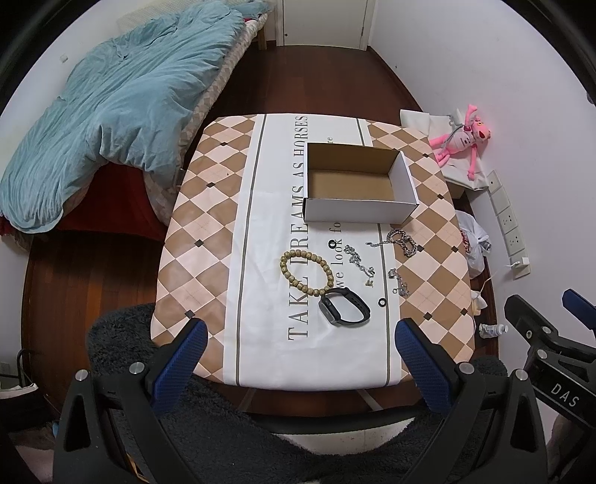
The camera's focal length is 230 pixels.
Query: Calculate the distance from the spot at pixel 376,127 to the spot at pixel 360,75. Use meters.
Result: 1.460 m
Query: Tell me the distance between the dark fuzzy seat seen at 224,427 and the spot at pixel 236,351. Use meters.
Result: 0.119 m
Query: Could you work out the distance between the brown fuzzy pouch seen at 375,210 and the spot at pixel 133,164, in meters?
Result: brown fuzzy pouch not found
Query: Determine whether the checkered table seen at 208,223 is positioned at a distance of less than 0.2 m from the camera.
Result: no
